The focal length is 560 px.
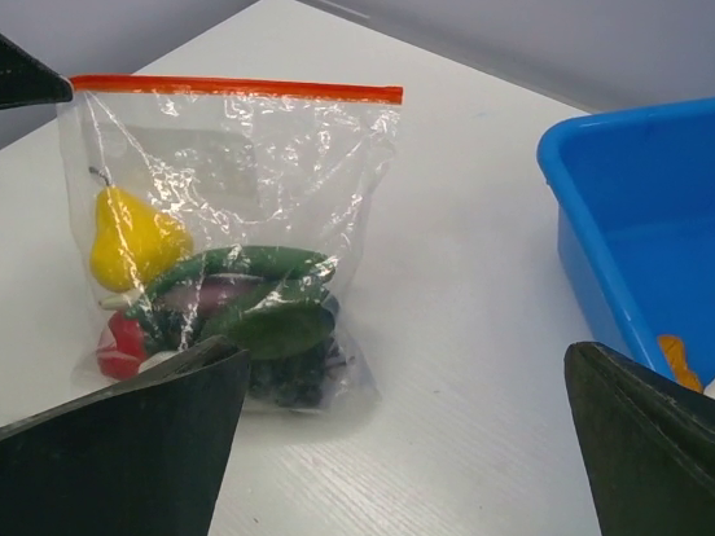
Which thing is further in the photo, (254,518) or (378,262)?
(378,262)

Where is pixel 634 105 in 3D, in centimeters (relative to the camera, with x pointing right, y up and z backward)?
(32.7, 19.3, -63.2)

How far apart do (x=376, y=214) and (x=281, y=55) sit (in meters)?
0.34

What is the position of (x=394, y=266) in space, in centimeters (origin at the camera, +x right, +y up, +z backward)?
(3.6, 0.2, -52.8)

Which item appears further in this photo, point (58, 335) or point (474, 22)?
point (474, 22)

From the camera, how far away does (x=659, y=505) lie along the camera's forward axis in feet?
0.29

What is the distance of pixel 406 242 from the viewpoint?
1.785 feet

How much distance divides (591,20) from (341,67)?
31.5 cm

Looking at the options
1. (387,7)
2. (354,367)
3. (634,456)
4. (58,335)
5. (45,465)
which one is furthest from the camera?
(387,7)

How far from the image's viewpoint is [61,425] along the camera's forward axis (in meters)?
0.09

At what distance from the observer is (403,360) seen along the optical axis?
46.5 centimetres

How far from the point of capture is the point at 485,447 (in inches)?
16.13

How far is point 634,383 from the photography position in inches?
3.98

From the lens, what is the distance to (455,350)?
1.522 feet

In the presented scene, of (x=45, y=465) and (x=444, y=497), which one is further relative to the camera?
(x=444, y=497)

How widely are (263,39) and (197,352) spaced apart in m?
0.77

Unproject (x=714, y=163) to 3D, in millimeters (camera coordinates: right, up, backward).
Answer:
(317, 93, -466)

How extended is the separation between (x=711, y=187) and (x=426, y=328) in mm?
296

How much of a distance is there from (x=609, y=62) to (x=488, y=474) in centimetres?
49.1

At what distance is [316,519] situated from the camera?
0.40m

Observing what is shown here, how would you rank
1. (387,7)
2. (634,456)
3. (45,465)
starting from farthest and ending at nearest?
1. (387,7)
2. (634,456)
3. (45,465)

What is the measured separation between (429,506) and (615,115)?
33.7cm

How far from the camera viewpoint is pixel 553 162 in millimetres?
410
